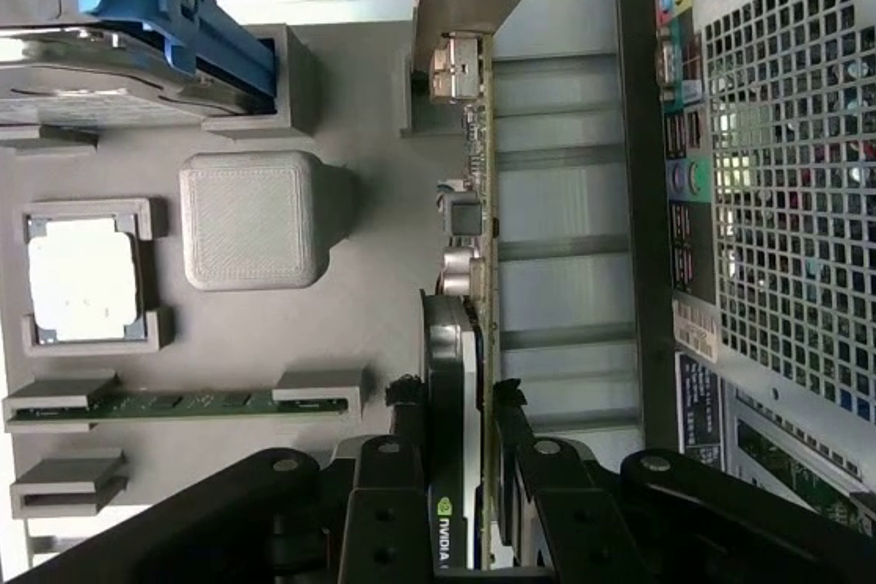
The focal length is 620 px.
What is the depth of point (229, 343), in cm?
27.0
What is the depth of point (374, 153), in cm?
26.7
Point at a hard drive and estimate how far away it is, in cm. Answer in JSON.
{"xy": [16, 90], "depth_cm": 15.1}
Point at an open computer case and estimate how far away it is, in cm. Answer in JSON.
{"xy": [803, 146], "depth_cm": 16.4}
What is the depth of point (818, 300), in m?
0.16
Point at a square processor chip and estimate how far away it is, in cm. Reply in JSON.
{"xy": [85, 278], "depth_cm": 25.2}
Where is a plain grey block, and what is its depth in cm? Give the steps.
Position in the image: (250, 222)
Edges: (267, 150), (272, 288)
Size in the image = √((272 - 267)² + (288 - 150)²) = 138 px
Actual size ≈ 2.9 cm
Depth = focal length · actual size / size in the image = 620 · 2.9 / 138 = 13.0 cm
